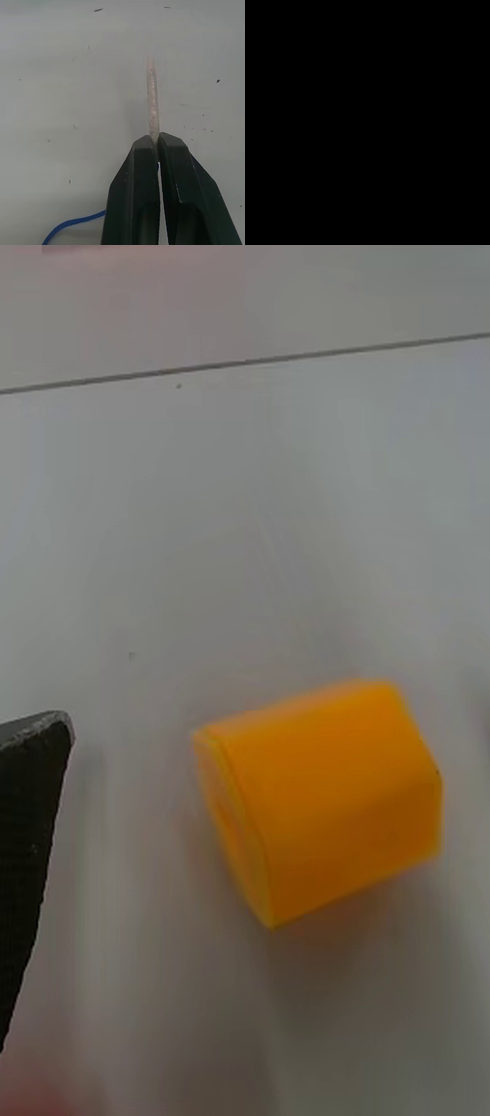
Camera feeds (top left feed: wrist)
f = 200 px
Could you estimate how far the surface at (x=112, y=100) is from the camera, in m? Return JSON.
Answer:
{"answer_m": 0.134}
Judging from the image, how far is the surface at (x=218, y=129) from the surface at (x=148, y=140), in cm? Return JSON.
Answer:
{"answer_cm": 6.0}
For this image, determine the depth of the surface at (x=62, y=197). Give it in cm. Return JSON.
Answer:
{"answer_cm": 11.1}
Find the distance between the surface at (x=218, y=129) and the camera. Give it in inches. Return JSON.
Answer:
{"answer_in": 4.8}
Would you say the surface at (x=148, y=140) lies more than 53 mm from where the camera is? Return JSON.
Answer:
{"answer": true}
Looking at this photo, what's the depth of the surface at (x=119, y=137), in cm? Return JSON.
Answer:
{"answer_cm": 12.3}
